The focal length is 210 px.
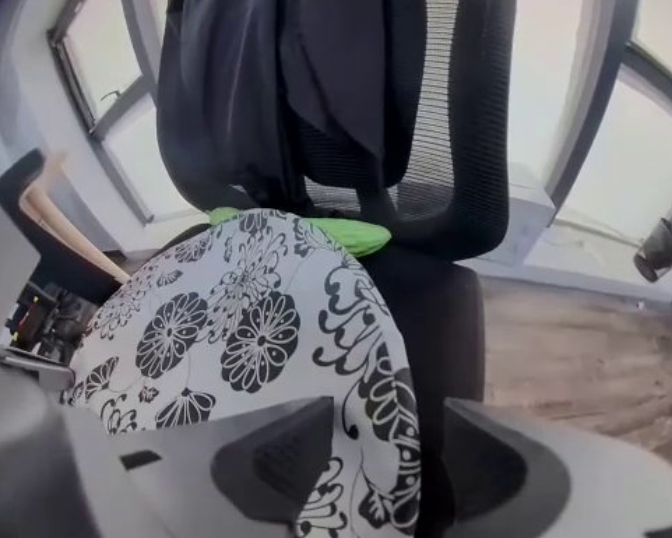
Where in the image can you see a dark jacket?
[281, 51]

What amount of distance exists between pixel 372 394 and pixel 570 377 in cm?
90.7

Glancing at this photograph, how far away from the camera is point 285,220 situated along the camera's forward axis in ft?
0.581

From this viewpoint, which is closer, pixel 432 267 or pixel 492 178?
pixel 492 178

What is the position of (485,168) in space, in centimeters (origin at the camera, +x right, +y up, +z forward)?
(10.5, 7.9, 12.7)

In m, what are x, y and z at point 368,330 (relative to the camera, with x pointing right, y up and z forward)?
(0.018, -0.036, 0.119)

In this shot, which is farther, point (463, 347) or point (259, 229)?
point (259, 229)

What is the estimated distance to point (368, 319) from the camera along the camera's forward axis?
0.122 metres

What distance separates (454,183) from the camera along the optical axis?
0.144m

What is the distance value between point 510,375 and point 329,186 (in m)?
0.761

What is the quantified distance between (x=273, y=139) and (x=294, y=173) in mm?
38

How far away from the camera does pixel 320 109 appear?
146 millimetres

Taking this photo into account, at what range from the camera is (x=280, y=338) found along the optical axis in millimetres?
147

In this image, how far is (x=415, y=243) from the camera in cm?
18.7

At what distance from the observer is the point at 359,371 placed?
0.361 ft

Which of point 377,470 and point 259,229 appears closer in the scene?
point 377,470

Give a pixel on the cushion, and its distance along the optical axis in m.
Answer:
[225, 315], 0.177 m

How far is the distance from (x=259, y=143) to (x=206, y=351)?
19.7 centimetres

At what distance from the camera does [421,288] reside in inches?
6.49
